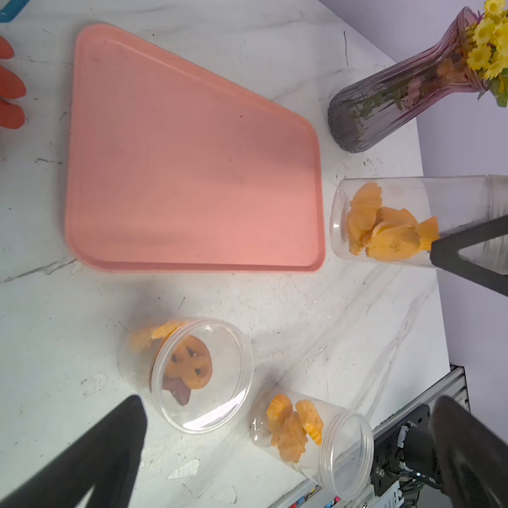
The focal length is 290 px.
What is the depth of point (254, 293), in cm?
35.3
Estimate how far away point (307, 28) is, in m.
0.488
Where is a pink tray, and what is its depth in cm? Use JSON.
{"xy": [196, 166], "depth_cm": 32.0}
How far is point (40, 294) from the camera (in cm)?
22.5
